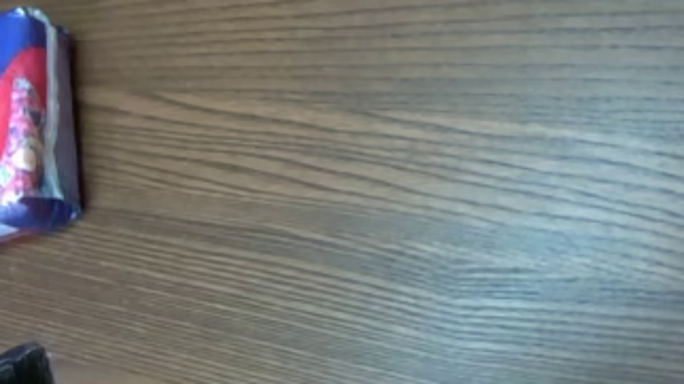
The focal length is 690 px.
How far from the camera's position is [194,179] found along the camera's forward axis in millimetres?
406

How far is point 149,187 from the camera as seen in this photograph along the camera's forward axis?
0.415 metres

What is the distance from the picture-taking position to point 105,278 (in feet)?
1.362

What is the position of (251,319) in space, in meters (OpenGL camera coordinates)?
(-0.048, -0.068, -0.382)

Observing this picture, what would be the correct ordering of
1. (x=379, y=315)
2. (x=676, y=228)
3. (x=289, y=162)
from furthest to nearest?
(x=289, y=162), (x=379, y=315), (x=676, y=228)

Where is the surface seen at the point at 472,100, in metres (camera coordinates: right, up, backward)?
(0.069, 0.049, -0.359)

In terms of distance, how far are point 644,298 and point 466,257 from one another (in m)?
0.086

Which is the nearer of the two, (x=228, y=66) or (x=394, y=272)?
(x=394, y=272)

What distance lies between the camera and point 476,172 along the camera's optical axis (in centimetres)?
35.3

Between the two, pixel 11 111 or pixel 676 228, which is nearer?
pixel 676 228

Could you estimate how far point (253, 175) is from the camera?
39.4 centimetres

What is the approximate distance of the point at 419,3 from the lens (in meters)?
0.377

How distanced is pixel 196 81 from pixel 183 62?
16 mm

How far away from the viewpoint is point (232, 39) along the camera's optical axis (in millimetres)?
412

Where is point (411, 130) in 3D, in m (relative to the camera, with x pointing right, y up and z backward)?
(0.037, 0.033, -0.368)

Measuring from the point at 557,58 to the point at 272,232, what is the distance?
0.179 m

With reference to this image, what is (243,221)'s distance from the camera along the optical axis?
0.392 metres

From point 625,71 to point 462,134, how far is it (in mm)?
89

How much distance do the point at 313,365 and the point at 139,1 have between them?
0.825ft

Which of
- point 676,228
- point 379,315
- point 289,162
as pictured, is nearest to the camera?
point 676,228

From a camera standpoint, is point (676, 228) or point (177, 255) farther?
point (177, 255)

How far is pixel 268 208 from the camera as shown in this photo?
388 millimetres

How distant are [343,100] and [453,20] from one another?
7.5 cm
